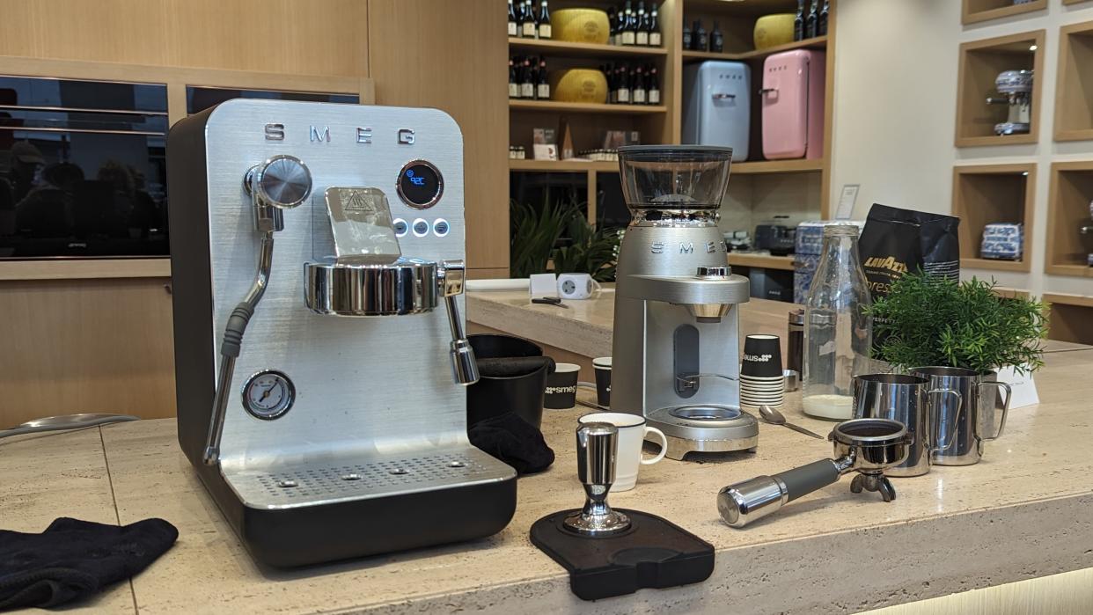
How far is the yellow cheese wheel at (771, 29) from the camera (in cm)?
531.6
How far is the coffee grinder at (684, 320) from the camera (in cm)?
120.5
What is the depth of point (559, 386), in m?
1.474
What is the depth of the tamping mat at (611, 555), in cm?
83.2
